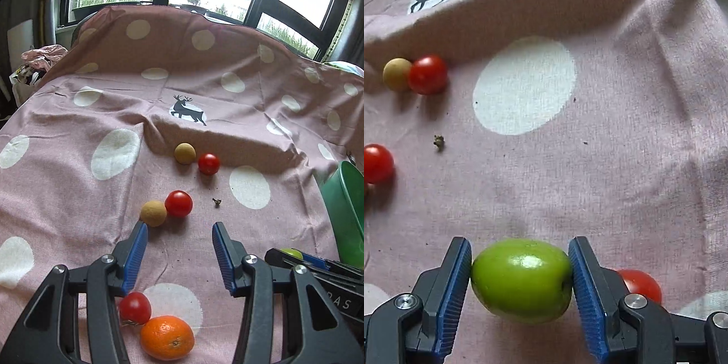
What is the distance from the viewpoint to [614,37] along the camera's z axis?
6.34 inches

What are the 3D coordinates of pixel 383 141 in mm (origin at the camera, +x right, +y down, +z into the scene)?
(-122, -30, 202)

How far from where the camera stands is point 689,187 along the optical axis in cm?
11.6

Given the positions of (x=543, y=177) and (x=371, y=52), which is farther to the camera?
(x=371, y=52)

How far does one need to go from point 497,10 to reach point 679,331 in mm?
201

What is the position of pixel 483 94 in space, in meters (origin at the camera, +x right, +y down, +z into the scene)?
(-0.039, -0.055, 0.184)

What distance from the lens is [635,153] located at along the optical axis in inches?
5.41

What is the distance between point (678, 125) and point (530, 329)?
116 millimetres

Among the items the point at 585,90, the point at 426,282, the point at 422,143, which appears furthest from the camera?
the point at 422,143

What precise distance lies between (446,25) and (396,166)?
0.350 feet

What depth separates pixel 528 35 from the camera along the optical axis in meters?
0.184

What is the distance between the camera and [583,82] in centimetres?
16.3

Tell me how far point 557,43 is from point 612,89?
5.2cm

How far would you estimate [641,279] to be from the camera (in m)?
0.108

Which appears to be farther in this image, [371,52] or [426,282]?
[371,52]

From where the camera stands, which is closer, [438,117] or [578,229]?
[578,229]

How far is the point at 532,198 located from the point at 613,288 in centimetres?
7.2

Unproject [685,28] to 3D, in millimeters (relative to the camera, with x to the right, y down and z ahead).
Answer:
(71, -75, 126)

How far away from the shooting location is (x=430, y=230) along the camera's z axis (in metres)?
0.166

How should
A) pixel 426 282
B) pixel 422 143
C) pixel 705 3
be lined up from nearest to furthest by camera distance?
pixel 426 282, pixel 705 3, pixel 422 143

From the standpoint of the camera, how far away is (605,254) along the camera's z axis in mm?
131

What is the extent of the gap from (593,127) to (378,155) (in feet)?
0.443

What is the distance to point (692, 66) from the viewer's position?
12.3 centimetres
